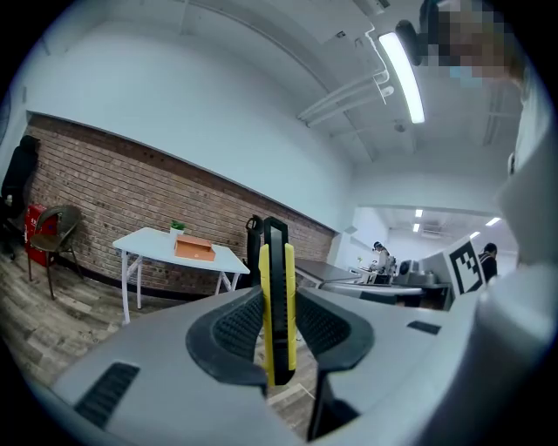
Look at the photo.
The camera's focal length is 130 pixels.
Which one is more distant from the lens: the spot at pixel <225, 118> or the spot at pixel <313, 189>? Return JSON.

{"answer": "spot at pixel <313, 189>"}

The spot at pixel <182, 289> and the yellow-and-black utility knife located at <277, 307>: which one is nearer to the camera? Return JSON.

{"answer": "yellow-and-black utility knife located at <277, 307>"}

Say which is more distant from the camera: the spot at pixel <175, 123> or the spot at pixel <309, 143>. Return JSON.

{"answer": "spot at pixel <309, 143>"}

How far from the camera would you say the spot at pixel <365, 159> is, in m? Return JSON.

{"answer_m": 2.58}

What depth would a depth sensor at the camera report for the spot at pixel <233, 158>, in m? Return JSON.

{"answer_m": 1.29}

